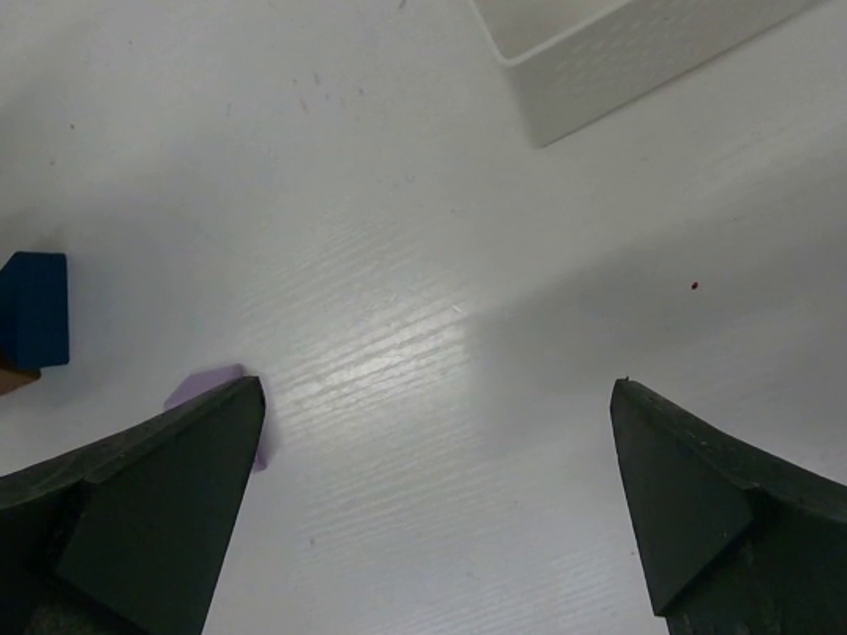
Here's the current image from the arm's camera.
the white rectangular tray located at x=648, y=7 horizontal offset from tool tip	right by 0.057m
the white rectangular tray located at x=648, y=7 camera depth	0.165m
